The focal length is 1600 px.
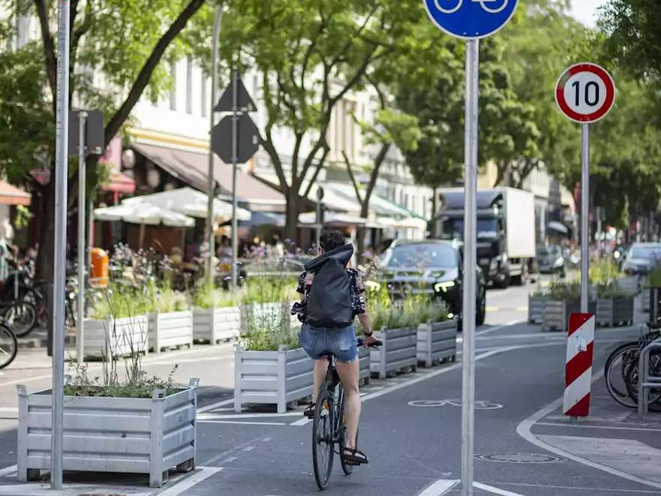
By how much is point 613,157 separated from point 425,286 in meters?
44.3

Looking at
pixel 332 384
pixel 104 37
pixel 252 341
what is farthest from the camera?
pixel 104 37

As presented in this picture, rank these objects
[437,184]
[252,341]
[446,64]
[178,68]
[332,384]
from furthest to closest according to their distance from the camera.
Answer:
1. [437,184]
2. [178,68]
3. [446,64]
4. [252,341]
5. [332,384]

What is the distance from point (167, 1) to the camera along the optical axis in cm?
3001

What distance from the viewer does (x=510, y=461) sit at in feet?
40.5

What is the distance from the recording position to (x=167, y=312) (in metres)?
24.4

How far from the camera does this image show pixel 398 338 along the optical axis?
66.1 ft

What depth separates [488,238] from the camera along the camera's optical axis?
2166 inches

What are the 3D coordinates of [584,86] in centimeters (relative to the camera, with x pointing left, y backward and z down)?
(-245, -1558, -156)

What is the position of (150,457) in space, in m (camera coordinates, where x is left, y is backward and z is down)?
(1.18, -10.49, 1.37)

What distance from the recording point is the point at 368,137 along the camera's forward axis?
52.7 m

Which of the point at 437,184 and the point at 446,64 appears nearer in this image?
the point at 446,64

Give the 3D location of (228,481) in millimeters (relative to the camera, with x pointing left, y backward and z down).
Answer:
(693, -10874, 1584)

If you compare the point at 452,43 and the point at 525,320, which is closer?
the point at 525,320

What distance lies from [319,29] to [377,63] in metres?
7.76

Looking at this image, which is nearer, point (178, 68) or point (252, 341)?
point (252, 341)

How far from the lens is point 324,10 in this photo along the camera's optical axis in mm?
40741

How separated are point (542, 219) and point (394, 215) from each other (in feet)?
38.1

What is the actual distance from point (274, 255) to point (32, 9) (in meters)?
7.22

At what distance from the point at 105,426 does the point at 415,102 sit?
57.6 metres

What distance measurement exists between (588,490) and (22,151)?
55.1 ft

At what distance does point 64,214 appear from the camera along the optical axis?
9881 mm

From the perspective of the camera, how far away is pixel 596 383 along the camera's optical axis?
766 inches
